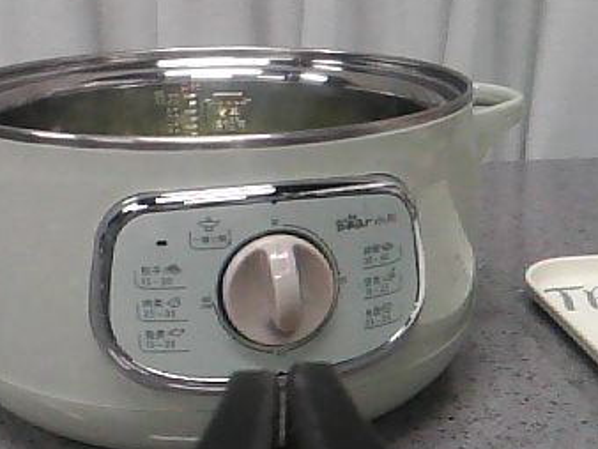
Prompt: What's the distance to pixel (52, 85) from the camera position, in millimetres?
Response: Around 457 mm.

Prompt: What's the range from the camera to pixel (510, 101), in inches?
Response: That's 16.3 in.

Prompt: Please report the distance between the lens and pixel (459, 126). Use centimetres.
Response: It's 34.8 cm away.

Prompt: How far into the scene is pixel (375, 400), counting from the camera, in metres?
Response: 0.338 m.

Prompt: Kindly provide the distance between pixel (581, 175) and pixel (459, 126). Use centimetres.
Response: I get 44.3 cm.

